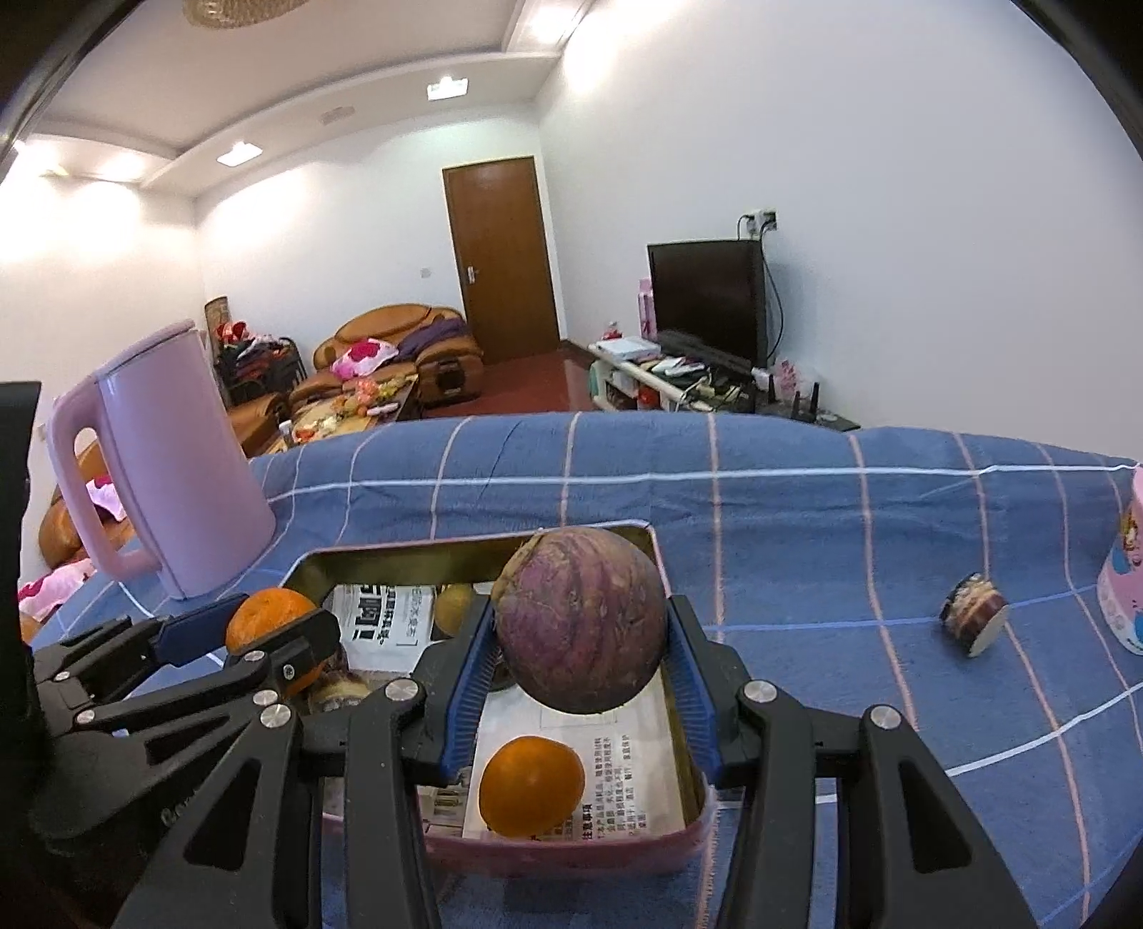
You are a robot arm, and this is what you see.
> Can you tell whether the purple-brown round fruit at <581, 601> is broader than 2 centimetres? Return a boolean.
true
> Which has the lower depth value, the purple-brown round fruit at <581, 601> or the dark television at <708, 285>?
Of the purple-brown round fruit at <581, 601> and the dark television at <708, 285>, the one in front from the camera's view is the purple-brown round fruit.
